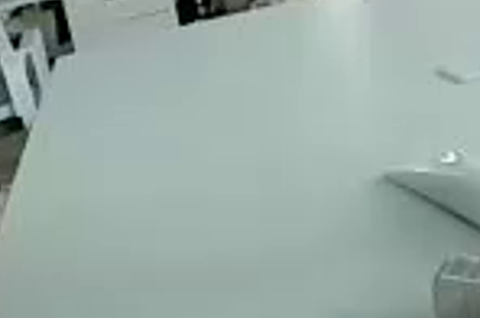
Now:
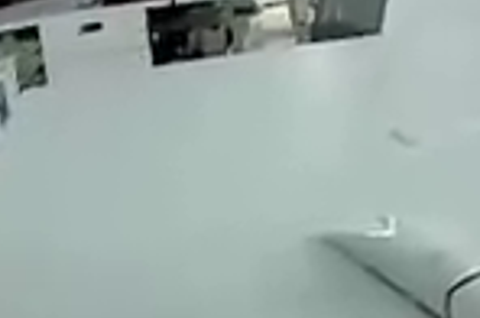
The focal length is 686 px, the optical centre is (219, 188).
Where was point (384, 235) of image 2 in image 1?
[450, 171]
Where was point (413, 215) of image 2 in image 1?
[473, 151]
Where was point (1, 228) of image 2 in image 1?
[56, 197]
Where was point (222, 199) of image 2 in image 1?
[279, 147]
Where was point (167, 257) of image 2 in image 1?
[233, 208]
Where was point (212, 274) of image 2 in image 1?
[281, 221]
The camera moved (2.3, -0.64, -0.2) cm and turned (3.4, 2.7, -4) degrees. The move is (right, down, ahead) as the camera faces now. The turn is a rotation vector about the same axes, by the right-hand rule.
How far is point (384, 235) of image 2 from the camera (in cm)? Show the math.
Same point in image 1: (450, 171)
Lens distortion: too large to triangulate
Depth by eye ≈ 45.7 cm
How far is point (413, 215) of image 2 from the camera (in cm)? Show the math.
Same point in image 1: (473, 151)
Lens distortion: too large to triangulate
Depth by eye ≈ 51.3 cm
